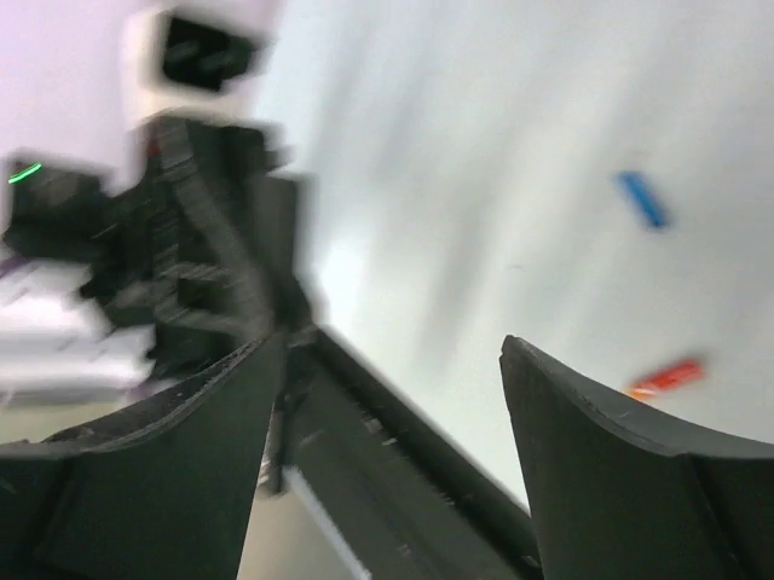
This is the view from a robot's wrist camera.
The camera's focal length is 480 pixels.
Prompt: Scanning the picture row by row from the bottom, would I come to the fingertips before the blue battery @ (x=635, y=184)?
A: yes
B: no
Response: A

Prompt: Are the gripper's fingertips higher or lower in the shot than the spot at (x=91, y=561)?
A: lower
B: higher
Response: B

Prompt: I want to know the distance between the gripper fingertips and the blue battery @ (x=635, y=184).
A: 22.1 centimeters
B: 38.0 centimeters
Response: A

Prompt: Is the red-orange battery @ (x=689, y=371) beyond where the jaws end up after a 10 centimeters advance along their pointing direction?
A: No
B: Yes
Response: A

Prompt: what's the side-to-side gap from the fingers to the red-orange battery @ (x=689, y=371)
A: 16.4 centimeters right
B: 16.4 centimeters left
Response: A

